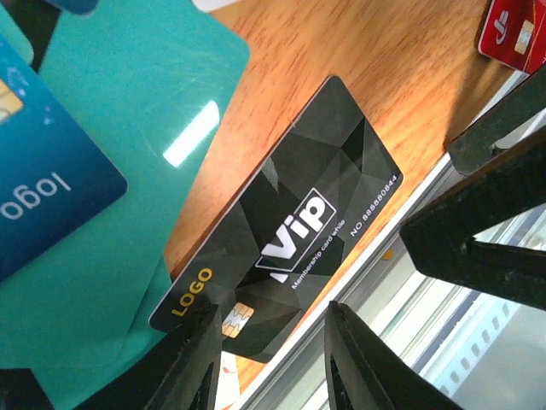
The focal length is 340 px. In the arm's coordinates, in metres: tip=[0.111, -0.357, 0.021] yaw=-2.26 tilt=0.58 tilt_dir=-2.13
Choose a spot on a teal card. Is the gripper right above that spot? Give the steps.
Teal card: pixel (145, 73)
Where the gripper would land: (252, 299)
Error right in the image ≈ -0.025 m
Error up in the image ≈ 0.066 m
Image right, in the arm's axes = (cos(yaw), sin(yaw)) = (cos(-2.26), sin(-2.26)) = (-0.636, -0.772)
Image up, in the arm's axes = (-sin(yaw), cos(yaw)) = (0.772, -0.636)
Move = error right * image right + error up * image up = -0.025 * (-0.636, -0.772) + 0.066 * (0.772, -0.636) = (0.067, -0.023) m
Target = tip + move = (0.111, -0.357) + (0.067, -0.023) = (0.178, -0.380) m
Distance to move = sqrt(0.067^2 + (-0.023)^2) = 0.071 m
Lined up (within 0.02 m)? 0.071 >= 0.02, so no
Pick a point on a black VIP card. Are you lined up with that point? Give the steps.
Black VIP card: pixel (277, 247)
Where the gripper would land: (252, 299)
Error right in the image ≈ 0.009 m
Error up in the image ≈ 0.016 m
Image right, in the arm's axes = (cos(yaw), sin(yaw)) = (cos(-2.26), sin(-2.26)) = (-0.636, -0.772)
Image up, in the arm's axes = (-sin(yaw), cos(yaw)) = (0.772, -0.636)
Move = error right * image right + error up * image up = 0.009 * (-0.636, -0.772) + 0.016 * (0.772, -0.636) = (0.007, -0.017) m
Target = tip + move = (0.111, -0.357) + (0.007, -0.017) = (0.118, -0.374) m
Distance to move = sqrt(0.007^2 + (-0.017)^2) = 0.018 m
Lined up (within 0.02 m)? 0.018 < 0.02, so yes
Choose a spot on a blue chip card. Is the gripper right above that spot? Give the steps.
Blue chip card: pixel (60, 181)
Where the gripper would land: (252, 299)
Error right in the image ≈ -0.044 m
Error up in the image ≈ 0.047 m
Image right, in the arm's axes = (cos(yaw), sin(yaw)) = (cos(-2.26), sin(-2.26)) = (-0.636, -0.772)
Image up, in the arm's axes = (-sin(yaw), cos(yaw)) = (0.772, -0.636)
Move = error right * image right + error up * image up = -0.044 * (-0.636, -0.772) + 0.047 * (0.772, -0.636) = (0.064, 0.004) m
Target = tip + move = (0.111, -0.357) + (0.064, 0.004) = (0.175, -0.353) m
Distance to move = sqrt(0.064^2 + 0.004^2) = 0.064 m
Lined up (within 0.02 m)? 0.064 >= 0.02, so no
